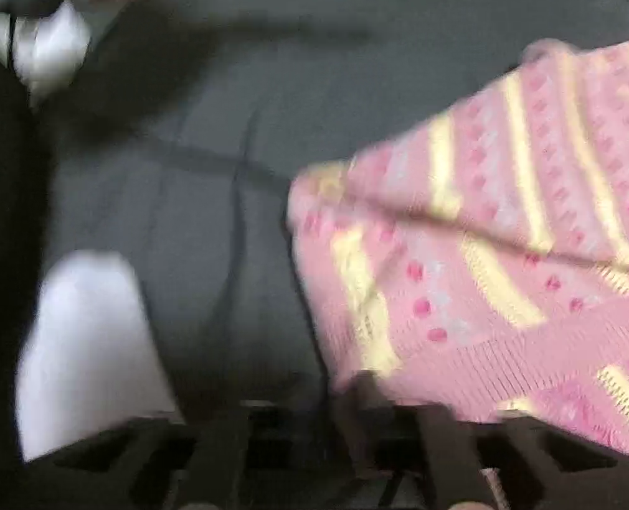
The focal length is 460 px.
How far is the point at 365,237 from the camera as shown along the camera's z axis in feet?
0.691

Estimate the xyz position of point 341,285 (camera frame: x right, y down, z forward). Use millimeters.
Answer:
(11, 13, 197)

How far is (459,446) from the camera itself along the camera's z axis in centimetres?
7.5

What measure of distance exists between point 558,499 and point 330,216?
17.4 cm

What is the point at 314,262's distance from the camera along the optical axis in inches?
8.07

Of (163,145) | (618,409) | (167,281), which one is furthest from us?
(163,145)

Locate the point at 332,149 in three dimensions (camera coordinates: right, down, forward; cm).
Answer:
(1.0, -5.8, 25.2)

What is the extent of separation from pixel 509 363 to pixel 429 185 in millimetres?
95

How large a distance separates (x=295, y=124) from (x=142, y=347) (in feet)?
0.500

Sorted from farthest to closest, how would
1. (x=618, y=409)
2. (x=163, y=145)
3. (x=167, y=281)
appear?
1. (x=163, y=145)
2. (x=167, y=281)
3. (x=618, y=409)

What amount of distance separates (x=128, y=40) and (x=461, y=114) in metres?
0.271

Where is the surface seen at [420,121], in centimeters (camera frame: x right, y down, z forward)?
(6.2, -8.0, 26.6)

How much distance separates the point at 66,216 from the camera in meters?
0.230

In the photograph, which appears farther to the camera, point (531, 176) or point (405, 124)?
point (405, 124)

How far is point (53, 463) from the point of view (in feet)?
0.212

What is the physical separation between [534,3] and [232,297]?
40.6cm

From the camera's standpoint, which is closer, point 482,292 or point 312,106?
point 482,292

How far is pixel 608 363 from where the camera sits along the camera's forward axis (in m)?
0.166

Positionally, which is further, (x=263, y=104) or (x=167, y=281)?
(x=263, y=104)

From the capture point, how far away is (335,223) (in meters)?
0.216

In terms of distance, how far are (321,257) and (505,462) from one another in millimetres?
141

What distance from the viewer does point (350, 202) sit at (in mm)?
222

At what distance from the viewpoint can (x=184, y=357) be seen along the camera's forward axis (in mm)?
185
